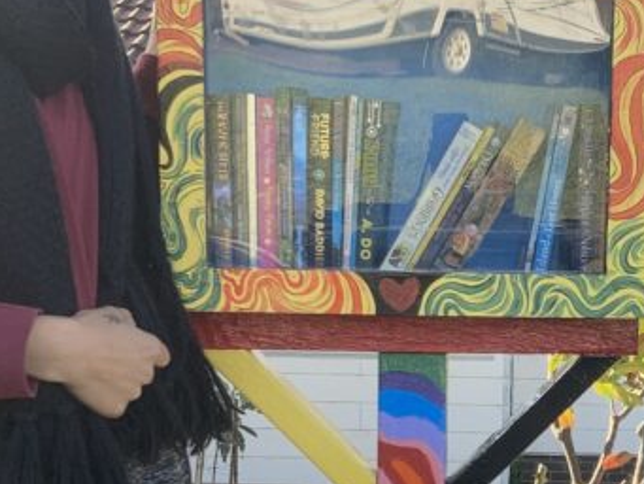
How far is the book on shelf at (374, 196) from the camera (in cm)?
242.2
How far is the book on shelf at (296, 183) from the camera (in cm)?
240.2
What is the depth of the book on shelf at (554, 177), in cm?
245.1
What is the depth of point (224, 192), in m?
2.367
